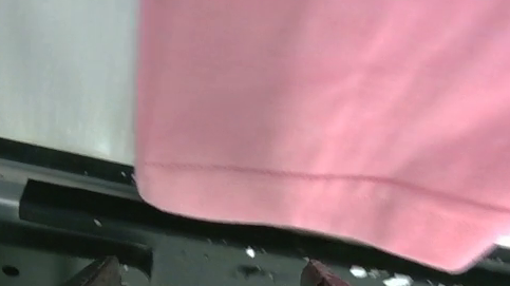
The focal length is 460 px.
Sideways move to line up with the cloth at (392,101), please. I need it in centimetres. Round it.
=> right: 5
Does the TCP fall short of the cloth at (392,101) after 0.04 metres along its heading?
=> no
